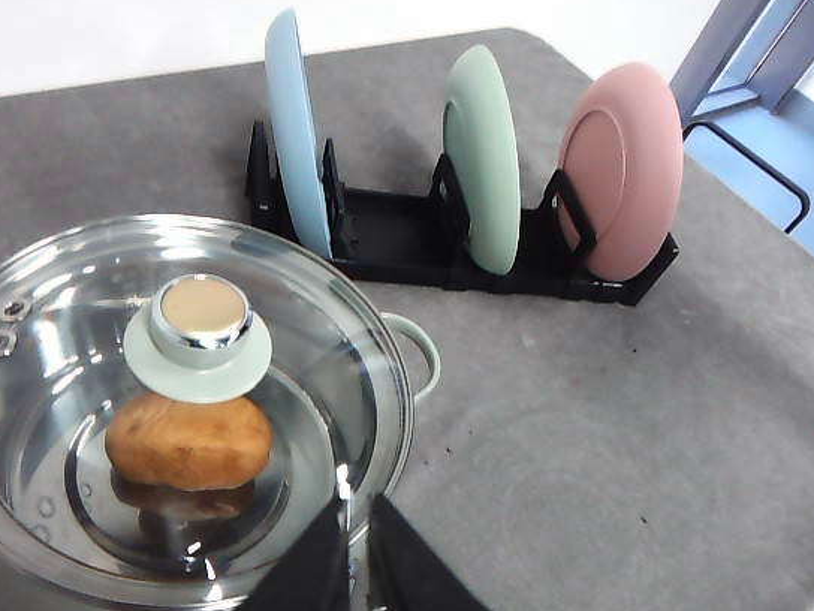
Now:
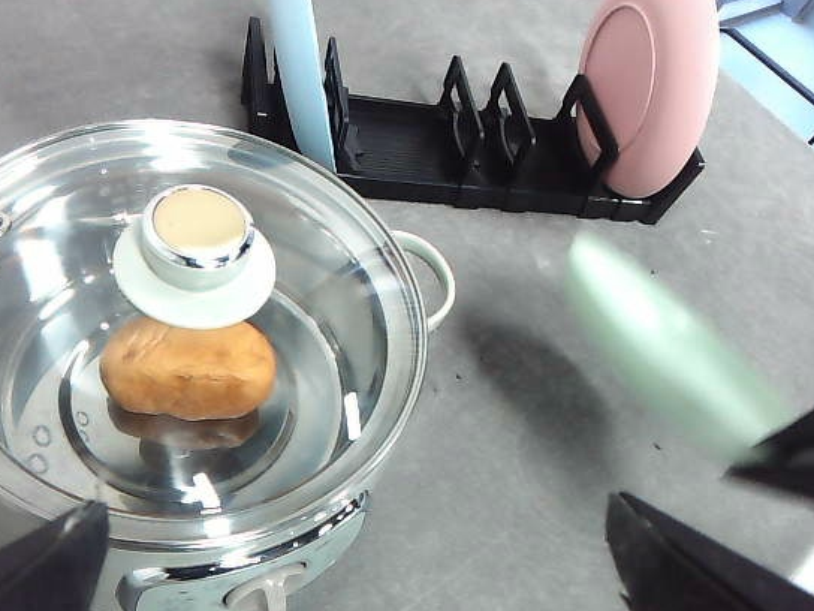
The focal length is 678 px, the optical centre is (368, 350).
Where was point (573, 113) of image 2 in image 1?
[554, 203]
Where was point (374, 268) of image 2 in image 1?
[365, 348]
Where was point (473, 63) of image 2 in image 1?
[460, 160]
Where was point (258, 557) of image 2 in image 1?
out of view
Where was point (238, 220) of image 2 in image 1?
[238, 305]
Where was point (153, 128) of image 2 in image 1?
[163, 221]
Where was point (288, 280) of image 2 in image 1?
[285, 359]
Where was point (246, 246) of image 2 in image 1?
[245, 328]
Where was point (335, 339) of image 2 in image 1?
[329, 412]
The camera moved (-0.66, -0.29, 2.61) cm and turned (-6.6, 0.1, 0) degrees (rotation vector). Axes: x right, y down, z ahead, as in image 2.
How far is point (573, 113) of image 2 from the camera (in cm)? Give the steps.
Match in image 1: (554, 203)
Lens distortion: small
With the camera's turn undone = (554, 203) rotated by (6.6, -0.1, 0) degrees = (559, 119)
Disparity in x = 559 - 573 = -14 px
Pixels from centre = 559 - 368 = 191 px
Depth = (focal length * move right - pixels from centre * move ahead) / disparity = (678 * (-0.66) - 191 * 2.61) / (-14) = (-447.48 - 498.51) / (-14) = -945.99 / (-14) = 67.6 cm
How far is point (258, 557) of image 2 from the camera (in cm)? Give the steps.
Match in image 1: out of view, so can't triangulate
Depth ~ 29.4 cm
